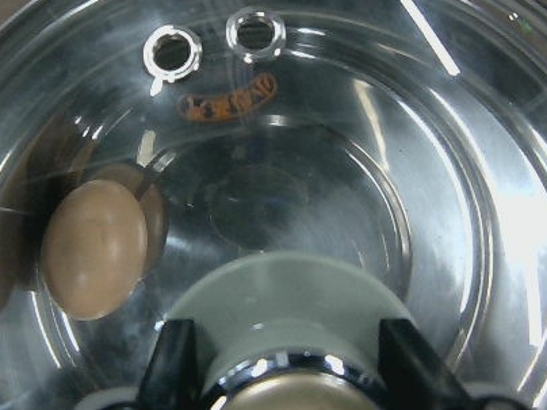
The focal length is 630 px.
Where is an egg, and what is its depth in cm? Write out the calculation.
Position in the image: (91, 249)
Edge pixels: (94, 180), (94, 320)
Size in pixels = 320 - 180 = 140 px
Physical size ≈ 5.6 cm
Depth = focal length · physical size / size in pixels = 630 · 5.6 / 140 = 25.2 cm
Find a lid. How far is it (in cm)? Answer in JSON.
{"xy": [454, 112], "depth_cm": 23.7}
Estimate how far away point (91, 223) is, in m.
0.248
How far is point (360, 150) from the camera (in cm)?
27.1
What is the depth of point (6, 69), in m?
0.197
